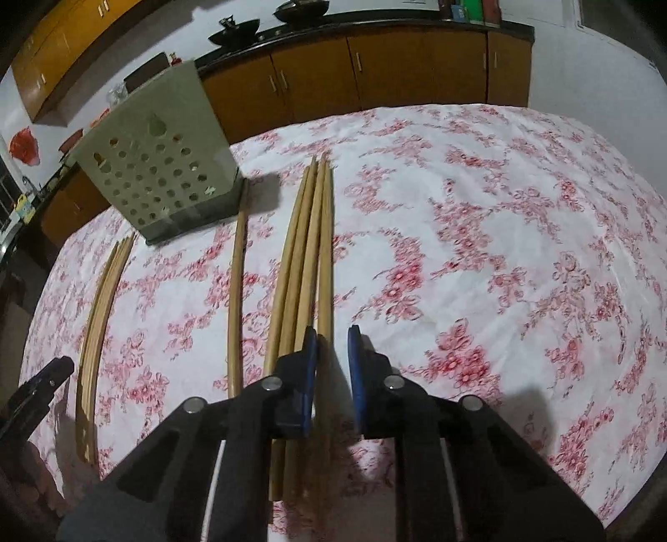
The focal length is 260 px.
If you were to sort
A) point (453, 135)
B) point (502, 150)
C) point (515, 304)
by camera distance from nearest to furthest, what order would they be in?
1. point (515, 304)
2. point (502, 150)
3. point (453, 135)

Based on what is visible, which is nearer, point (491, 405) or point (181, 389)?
point (491, 405)

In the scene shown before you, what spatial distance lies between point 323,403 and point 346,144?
25.0 centimetres

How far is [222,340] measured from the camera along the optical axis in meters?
0.147

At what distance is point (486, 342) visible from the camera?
0.114 m

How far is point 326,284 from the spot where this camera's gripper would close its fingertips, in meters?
0.037

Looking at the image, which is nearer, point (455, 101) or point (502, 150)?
point (502, 150)

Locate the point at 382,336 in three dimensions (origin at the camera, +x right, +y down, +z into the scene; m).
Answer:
(0.027, 0.034, 0.130)

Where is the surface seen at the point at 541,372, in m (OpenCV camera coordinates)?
(0.112, 0.054, 0.094)

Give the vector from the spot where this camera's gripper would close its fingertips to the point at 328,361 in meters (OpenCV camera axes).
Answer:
(-0.003, 0.010, -0.001)

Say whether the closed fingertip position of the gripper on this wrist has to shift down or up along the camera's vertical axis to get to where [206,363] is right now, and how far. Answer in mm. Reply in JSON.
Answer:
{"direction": "down", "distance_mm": 21}

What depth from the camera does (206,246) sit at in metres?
0.203

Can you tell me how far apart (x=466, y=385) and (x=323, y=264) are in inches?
4.30

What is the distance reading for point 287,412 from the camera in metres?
0.067

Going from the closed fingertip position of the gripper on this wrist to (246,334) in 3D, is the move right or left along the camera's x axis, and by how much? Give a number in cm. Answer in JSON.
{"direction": "left", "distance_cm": 5.3}

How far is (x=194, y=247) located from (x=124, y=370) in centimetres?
12.7

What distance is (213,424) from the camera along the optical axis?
0.061m

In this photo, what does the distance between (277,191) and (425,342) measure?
18.1 cm

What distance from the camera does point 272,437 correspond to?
6.1cm

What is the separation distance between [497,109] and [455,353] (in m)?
0.391

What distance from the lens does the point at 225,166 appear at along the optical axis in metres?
0.194

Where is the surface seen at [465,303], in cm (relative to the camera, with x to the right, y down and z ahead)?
(7.4, 1.8, 12.9)

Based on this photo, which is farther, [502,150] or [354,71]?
[354,71]

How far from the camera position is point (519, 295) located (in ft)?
0.400

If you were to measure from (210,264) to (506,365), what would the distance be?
21.2 cm

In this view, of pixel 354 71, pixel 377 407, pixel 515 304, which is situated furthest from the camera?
pixel 354 71

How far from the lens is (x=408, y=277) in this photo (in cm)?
14.7
